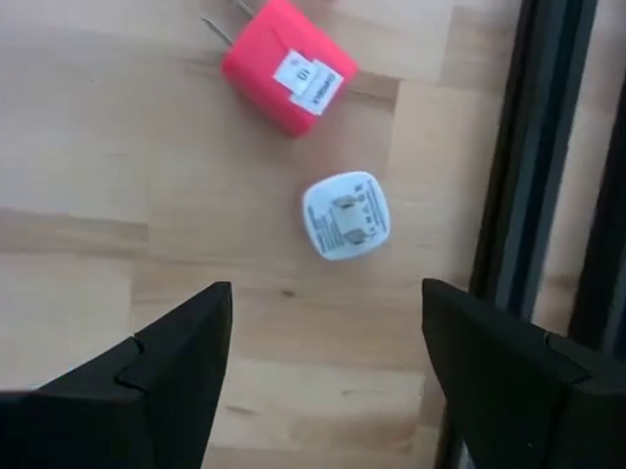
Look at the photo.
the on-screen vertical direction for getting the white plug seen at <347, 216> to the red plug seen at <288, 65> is up
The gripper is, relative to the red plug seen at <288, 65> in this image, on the right.
